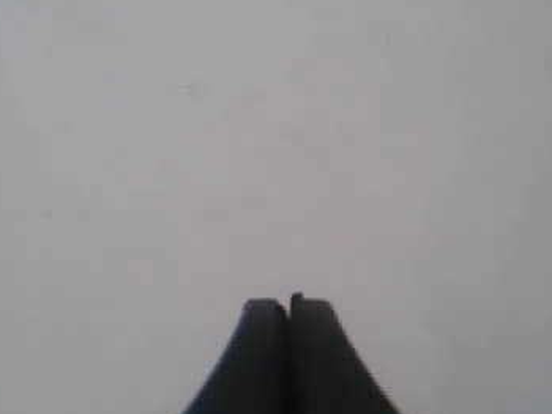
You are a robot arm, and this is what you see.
3D dist the spot at pixel (32, 262) to the spot at pixel (145, 293): 4.2 cm
depth reading for the spot at pixel (32, 262): 26.2 cm
the spot at pixel (199, 364) depth value: 23.5 cm
